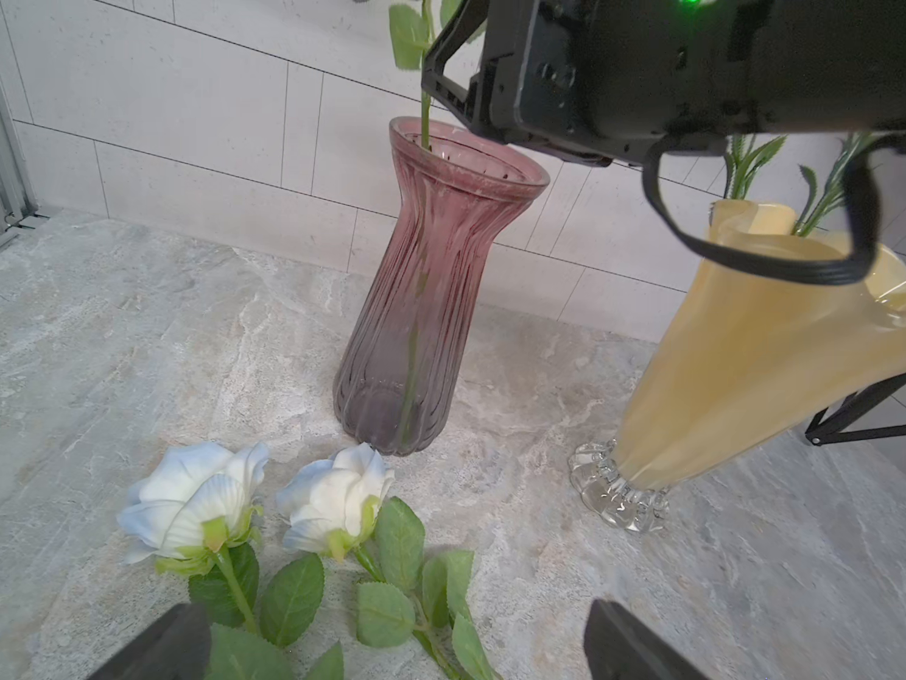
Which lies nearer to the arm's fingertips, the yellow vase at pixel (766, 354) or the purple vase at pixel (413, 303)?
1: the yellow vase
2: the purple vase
2

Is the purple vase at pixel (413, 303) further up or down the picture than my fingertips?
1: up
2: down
1

